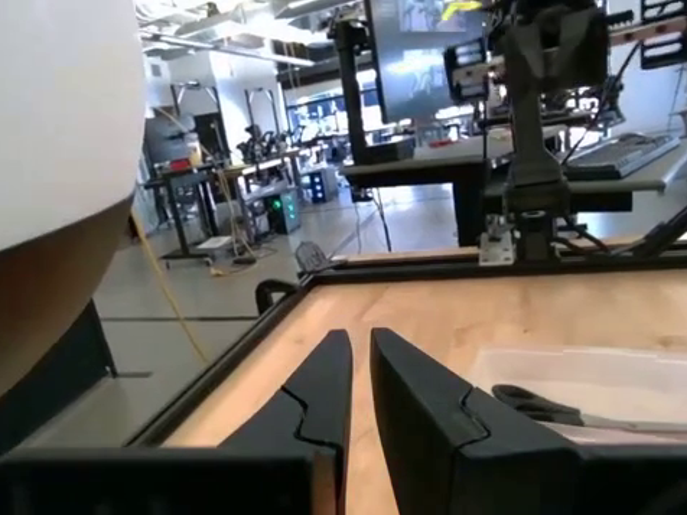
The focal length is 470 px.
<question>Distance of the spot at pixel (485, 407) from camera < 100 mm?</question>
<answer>Yep</answer>
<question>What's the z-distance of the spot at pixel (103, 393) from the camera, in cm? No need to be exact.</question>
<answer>224 cm</answer>
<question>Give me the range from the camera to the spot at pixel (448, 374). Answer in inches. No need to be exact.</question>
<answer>3 in</answer>
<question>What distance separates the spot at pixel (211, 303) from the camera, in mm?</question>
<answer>3206 mm</answer>
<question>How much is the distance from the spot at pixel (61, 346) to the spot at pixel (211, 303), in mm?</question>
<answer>1143 mm</answer>
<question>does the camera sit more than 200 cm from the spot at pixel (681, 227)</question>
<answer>Nope</answer>
